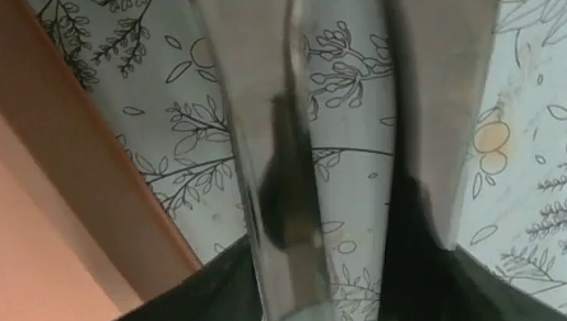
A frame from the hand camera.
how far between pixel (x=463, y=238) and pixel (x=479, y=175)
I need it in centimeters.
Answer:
around 2.6 cm
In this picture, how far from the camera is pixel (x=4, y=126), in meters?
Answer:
around 0.123 m
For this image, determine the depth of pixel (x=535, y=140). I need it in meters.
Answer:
around 0.178 m
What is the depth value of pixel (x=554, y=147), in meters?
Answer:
around 0.179 m
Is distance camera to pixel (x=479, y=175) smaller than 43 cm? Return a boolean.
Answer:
true
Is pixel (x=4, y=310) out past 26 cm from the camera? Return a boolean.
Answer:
false
